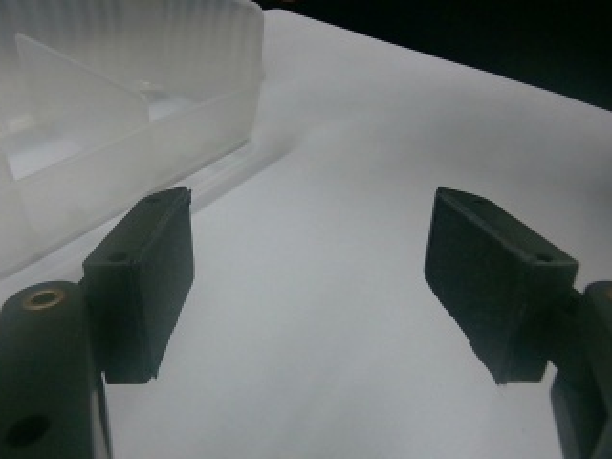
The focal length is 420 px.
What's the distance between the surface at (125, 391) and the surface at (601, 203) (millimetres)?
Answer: Approximately 367 millimetres.
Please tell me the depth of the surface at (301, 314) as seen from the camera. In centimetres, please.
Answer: Looks like 20.7 centimetres.
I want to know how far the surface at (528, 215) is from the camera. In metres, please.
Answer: It's about 0.312 metres away.
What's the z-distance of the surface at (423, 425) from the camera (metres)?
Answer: About 0.174 metres.
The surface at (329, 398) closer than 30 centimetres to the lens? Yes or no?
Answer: Yes.
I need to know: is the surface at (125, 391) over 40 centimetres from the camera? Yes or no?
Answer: No.
